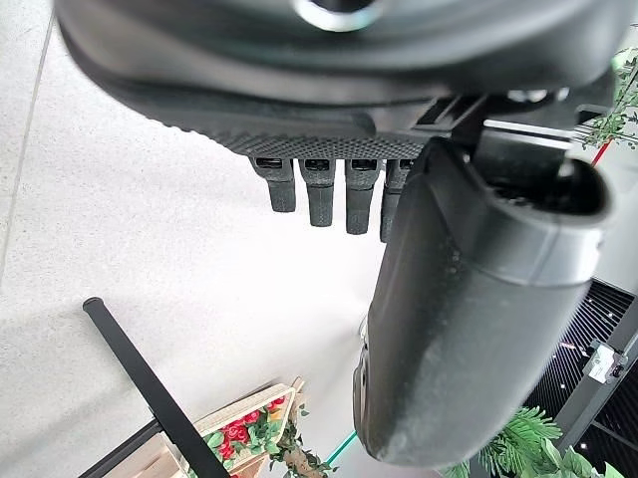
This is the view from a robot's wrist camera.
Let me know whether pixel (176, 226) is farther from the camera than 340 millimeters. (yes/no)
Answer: Yes
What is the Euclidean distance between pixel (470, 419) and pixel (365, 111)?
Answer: 67 millimeters
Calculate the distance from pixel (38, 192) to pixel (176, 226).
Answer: 222 millimeters
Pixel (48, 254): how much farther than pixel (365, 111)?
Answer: 421 millimeters
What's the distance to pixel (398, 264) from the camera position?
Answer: 65 millimeters
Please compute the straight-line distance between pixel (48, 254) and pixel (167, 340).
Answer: 346 millimeters
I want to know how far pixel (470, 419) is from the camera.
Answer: 65 millimeters
